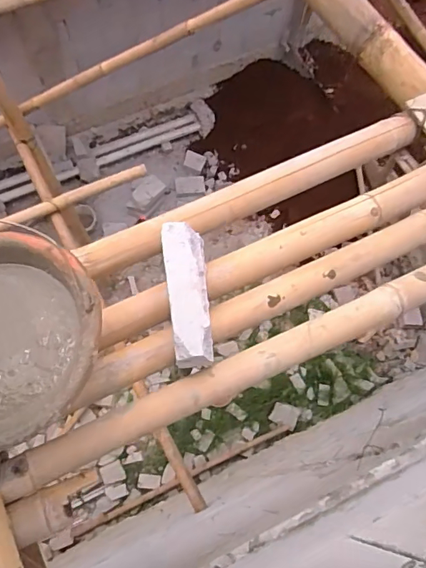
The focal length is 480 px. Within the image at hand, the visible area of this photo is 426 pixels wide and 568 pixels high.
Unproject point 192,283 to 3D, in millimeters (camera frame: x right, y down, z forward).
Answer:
(-29, 2, 655)

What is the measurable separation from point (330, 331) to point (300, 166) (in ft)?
0.97

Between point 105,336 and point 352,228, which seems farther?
point 352,228

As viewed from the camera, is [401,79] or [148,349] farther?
[401,79]

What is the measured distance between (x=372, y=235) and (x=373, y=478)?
380mm

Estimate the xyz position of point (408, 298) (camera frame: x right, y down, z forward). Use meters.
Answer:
(0.292, 0.026, 0.730)

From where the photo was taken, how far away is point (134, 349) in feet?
2.25

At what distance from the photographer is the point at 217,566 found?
0.69 m

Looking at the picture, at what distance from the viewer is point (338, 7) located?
1.09 meters

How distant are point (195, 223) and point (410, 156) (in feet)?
1.36

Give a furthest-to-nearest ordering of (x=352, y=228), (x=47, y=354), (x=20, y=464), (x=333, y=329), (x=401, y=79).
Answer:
(x=401, y=79) → (x=352, y=228) → (x=333, y=329) → (x=20, y=464) → (x=47, y=354)

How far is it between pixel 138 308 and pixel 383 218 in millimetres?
418

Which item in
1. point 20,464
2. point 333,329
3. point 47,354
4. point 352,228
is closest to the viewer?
point 47,354

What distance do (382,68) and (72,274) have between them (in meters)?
0.80

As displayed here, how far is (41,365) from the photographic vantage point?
0.55 meters

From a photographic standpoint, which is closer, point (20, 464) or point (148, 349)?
point (20, 464)

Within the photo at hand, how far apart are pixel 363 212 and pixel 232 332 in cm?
28.8

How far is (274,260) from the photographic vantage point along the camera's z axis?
0.77 m

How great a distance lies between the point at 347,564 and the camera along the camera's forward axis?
1.371 ft

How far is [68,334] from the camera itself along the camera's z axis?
564 mm

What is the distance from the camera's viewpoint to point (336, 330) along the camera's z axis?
2.295 feet

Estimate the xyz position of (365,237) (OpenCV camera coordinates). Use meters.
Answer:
(0.243, -0.070, 0.786)

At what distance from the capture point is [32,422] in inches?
18.95
